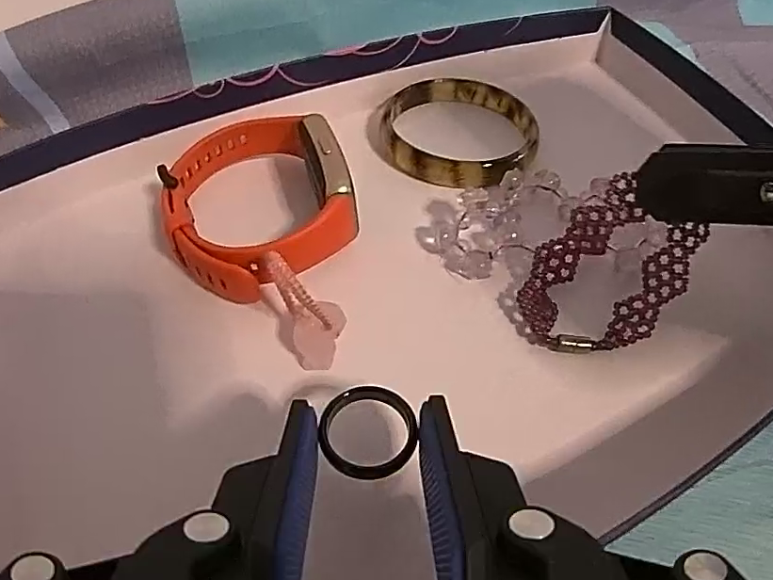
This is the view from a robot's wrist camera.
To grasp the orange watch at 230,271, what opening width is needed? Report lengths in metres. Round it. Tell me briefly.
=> The orange watch at 230,271 measures 0.06 metres across.
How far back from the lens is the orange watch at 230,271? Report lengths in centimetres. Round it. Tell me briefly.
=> Measured from the camera, the orange watch at 230,271 is 16 centimetres away.
